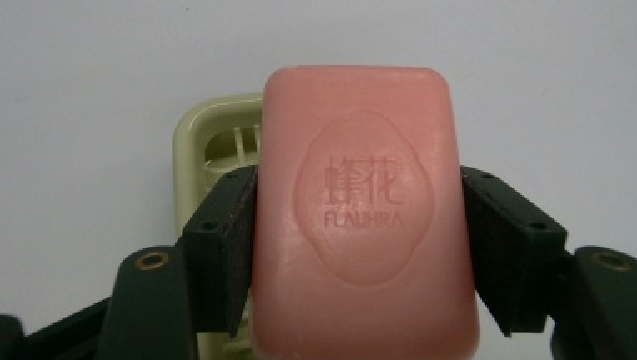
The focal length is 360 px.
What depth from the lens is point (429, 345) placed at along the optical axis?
0.229ft

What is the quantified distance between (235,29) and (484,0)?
15.9 cm

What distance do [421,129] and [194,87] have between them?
0.144m

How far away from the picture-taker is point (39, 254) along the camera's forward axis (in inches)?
5.94

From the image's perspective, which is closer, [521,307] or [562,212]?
[521,307]

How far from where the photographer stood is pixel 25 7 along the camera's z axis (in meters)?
0.199

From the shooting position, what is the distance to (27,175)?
0.163 meters

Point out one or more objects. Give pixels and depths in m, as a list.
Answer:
- cream soap dish [214,135]: 0.153 m
- pink soap bar [364,222]: 0.074 m

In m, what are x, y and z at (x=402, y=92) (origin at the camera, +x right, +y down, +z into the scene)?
(0.020, -0.020, 0.084)

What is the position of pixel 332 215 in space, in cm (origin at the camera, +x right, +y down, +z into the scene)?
(0.3, 0.7, 7.4)

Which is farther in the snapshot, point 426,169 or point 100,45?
point 100,45

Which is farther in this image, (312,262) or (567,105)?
(567,105)

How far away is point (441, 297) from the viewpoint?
2.82 inches

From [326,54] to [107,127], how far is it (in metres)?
0.120

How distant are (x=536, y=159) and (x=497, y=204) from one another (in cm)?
13.9

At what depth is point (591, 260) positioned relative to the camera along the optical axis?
62 millimetres

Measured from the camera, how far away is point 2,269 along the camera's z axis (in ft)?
0.484

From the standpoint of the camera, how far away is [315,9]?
21.6 cm
